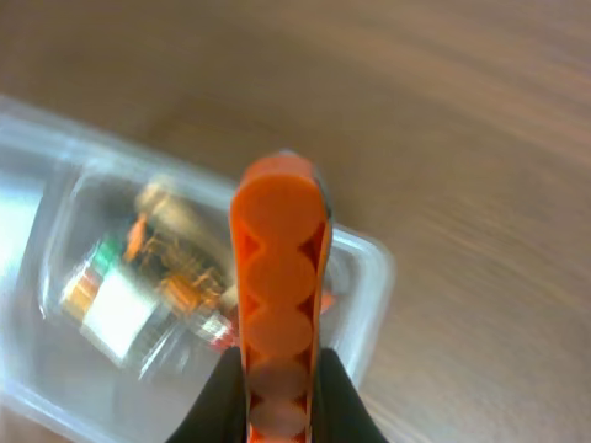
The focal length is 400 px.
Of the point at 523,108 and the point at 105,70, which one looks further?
the point at 105,70

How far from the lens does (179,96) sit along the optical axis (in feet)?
1.21

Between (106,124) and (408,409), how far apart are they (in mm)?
371

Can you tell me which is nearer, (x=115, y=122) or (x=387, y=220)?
(x=387, y=220)

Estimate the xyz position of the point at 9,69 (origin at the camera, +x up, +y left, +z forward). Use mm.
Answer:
(161, 302, 403)

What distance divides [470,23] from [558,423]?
0.32 meters

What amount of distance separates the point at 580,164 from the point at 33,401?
52.6cm

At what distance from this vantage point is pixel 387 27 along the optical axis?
1.111 feet

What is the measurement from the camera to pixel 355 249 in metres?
0.33

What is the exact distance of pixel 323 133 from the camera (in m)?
0.34

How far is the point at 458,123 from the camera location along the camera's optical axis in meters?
0.33

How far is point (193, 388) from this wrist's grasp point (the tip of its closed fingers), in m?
0.29

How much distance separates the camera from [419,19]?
1.098 ft

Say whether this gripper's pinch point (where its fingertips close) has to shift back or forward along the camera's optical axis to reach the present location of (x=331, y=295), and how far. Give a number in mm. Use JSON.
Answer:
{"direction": "forward", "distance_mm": 240}

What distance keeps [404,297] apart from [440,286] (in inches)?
1.14

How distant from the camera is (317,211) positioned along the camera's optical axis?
7.1 cm

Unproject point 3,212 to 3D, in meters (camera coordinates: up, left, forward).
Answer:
(0.009, 0.300, 0.392)

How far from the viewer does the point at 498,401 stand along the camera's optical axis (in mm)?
310

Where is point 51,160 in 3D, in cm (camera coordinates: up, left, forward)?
(6.1, 24.5, 38.6)

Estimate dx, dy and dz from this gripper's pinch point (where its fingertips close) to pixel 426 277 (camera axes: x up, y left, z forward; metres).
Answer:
(-0.010, -0.109, 0.228)

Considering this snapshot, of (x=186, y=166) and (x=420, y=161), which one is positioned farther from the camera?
(x=186, y=166)

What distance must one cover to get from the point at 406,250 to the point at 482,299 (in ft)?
0.22

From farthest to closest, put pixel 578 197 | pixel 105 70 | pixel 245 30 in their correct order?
pixel 105 70, pixel 245 30, pixel 578 197

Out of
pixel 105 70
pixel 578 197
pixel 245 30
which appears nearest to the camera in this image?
pixel 578 197

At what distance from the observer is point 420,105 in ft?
1.08

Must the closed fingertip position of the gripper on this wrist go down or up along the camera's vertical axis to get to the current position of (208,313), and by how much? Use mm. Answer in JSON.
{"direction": "down", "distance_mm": 45}

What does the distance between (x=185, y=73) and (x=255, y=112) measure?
8.1 centimetres
